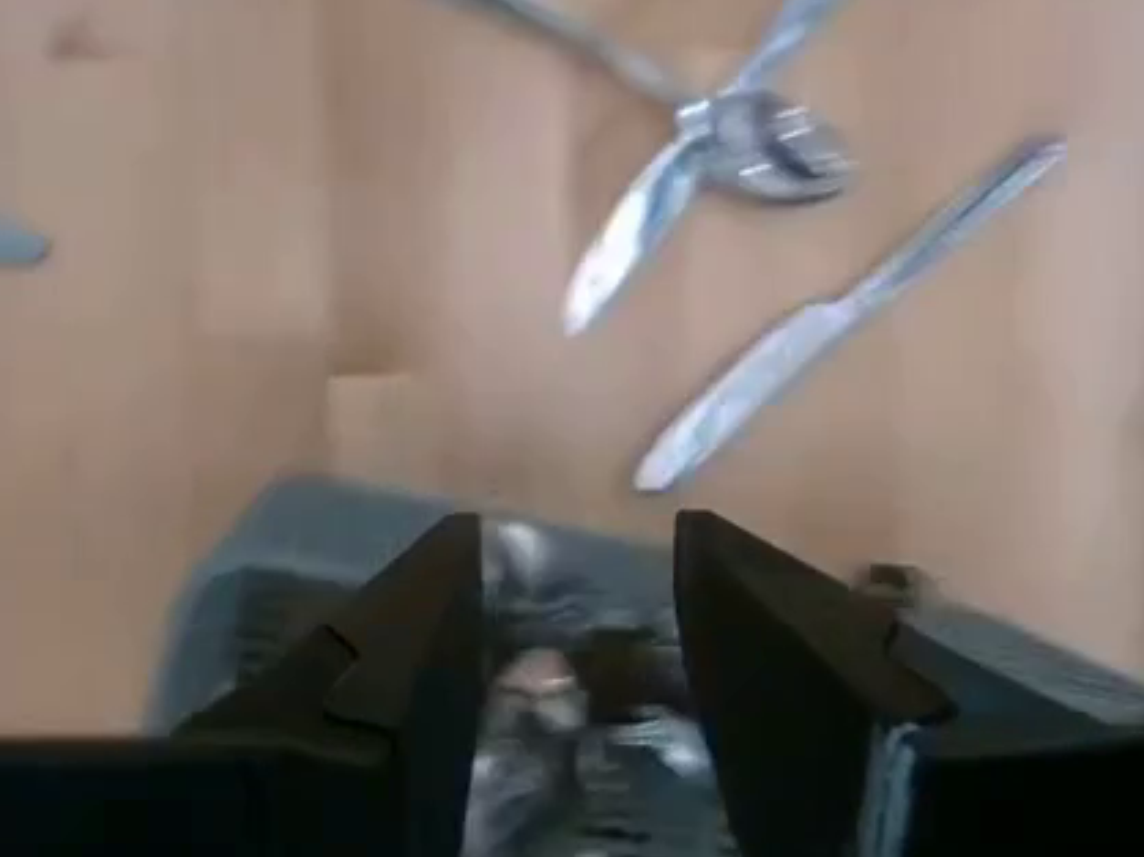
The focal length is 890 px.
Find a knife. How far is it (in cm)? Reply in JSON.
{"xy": [811, 332], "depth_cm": 35.8}
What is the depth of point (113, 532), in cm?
33.2
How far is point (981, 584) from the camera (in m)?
0.382
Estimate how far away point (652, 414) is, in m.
0.355
